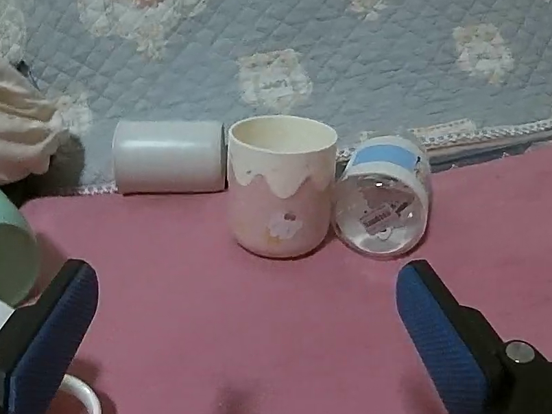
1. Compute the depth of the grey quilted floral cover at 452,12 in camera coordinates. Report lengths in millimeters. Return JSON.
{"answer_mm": 504}
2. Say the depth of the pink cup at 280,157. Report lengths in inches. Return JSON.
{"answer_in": 11.2}
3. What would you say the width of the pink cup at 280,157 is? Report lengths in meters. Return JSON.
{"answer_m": 0.075}
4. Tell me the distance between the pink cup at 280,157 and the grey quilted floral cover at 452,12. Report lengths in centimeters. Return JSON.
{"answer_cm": 38.7}
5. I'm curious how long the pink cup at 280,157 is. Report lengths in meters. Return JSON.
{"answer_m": 0.118}
